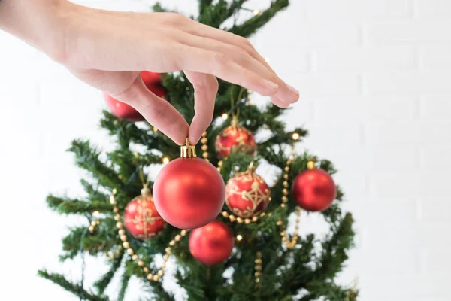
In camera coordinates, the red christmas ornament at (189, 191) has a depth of 26.9 in.
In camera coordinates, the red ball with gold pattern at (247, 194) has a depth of 36.2 in.
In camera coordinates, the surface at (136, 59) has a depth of 22.8 in.
